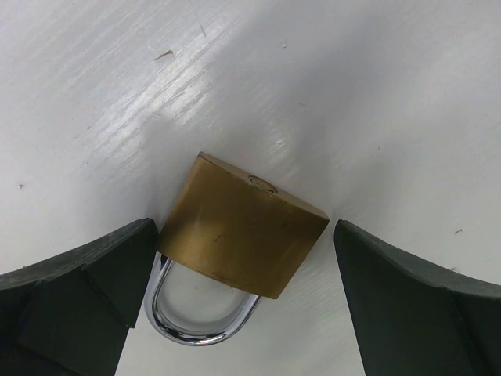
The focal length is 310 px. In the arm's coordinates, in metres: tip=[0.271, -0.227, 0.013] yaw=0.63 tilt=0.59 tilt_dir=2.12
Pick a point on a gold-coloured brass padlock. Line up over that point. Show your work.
Gold-coloured brass padlock: pixel (243, 235)
Spot straight below the gripper: (244, 224)
Gap right in the image ≈ -0.001 m
Gap up in the image ≈ 0.001 m
Image right, in the arm's axes = (cos(yaw), sin(yaw)) = (cos(0.63), sin(0.63)) = (0.808, 0.589)
Image up, in the arm's axes = (-sin(yaw), cos(yaw)) = (-0.589, 0.808)
Move = gap right × image right + gap up × image up = -0.001 × (0.808, 0.589) + 0.001 × (-0.589, 0.808) = (-0.001, 0.000) m
Target = tip + move = (0.271, -0.227) + (-0.001, 0.000) = (0.270, -0.227) m
Length of the move = √((-0.001)² + 0.000²) = 0.001 m
Lined up before moving (within 0.02 m)? 0.001 < 0.02, so yes
